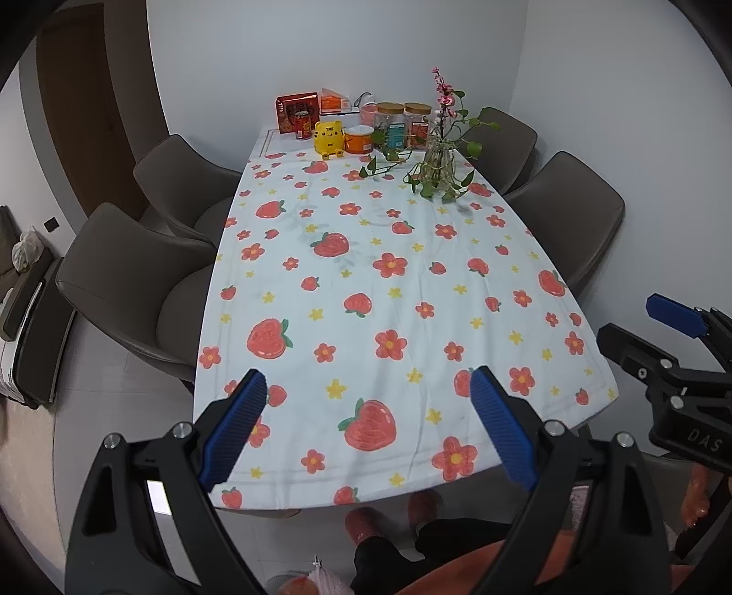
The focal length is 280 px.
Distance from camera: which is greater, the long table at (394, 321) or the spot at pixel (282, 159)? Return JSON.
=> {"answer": "spot at pixel (282, 159)"}
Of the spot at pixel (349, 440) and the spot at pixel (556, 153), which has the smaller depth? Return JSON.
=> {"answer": "spot at pixel (349, 440)"}
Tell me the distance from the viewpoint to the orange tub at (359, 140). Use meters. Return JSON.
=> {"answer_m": 0.817}
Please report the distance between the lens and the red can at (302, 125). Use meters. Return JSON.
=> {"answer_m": 0.908}
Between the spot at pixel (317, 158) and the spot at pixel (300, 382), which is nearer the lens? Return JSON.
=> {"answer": "spot at pixel (300, 382)"}
